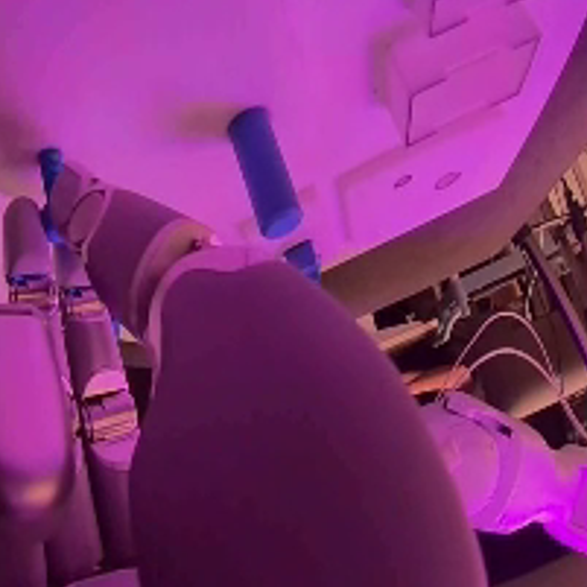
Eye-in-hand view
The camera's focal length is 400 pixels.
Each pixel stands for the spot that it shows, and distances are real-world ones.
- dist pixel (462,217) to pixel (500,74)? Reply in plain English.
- Measured point to point, pixel (462,217) and pixel (500,74) are 0.290 m apart.
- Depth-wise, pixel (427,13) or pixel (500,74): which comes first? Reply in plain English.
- When pixel (427,13) and pixel (500,74) are compared by distance to the camera, the closer is pixel (427,13).
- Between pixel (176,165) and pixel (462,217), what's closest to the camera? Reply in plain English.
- Of pixel (176,165) and pixel (462,217), nearest the camera position is pixel (176,165).
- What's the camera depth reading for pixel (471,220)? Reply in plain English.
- In camera coordinates, pixel (471,220) has a depth of 0.463 m.
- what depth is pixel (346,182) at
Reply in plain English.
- By my estimate, pixel (346,182) is 0.243 m from the camera.
